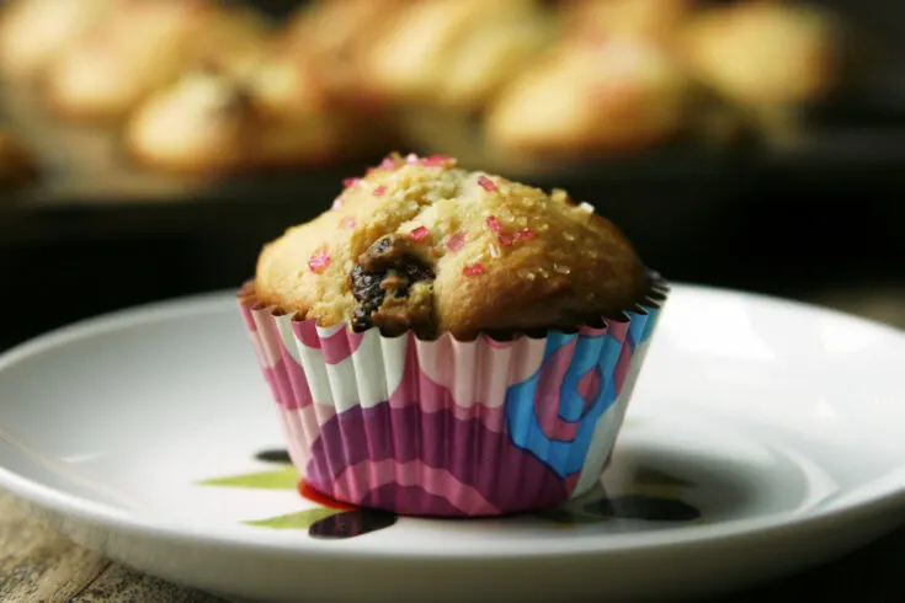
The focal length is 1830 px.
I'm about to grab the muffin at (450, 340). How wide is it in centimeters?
6.5 cm
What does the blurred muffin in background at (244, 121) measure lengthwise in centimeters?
6.6 cm
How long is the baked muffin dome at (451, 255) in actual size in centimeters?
6.2 cm
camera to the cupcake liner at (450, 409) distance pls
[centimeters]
29.5 cm
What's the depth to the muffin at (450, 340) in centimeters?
28.7 cm
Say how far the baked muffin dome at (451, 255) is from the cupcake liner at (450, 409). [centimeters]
2.5 cm
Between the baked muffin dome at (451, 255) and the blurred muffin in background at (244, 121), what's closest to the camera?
the baked muffin dome
